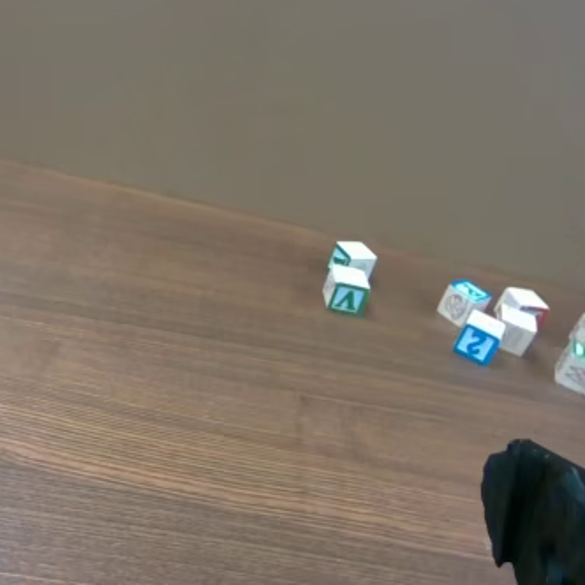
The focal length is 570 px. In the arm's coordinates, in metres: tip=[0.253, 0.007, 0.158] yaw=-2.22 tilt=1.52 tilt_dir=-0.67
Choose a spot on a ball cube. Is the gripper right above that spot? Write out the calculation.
Ball cube: at (348, 282)
Where the gripper would land: below the image
Gap right in the image ≈ 0.142 m
Gap up in the image ≈ 0.352 m
Image right, in the arm's axes = (cos(yaw), sin(yaw)) = (cos(-2.22), sin(-2.22)) = (-0.605, -0.797)
Image up, in the arm's axes = (-sin(yaw), cos(yaw)) = (0.797, -0.605)
Move = gap right · image right + gap up · image up = 0.142 · (-0.605, -0.797) + 0.352 · (0.797, -0.605) = (0.195, -0.326) m
Goal = tip + move = (0.253, 0.007) + (0.195, -0.326) = (0.448, -0.319) m
Distance to move = √(0.195² + (-0.326)²) = 0.380 m
Lined up (within 0.02 m)? 0.380 ≥ 0.02, so no
